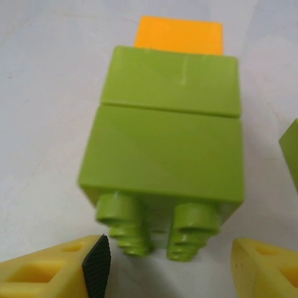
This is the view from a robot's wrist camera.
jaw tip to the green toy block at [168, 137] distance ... 2.1in
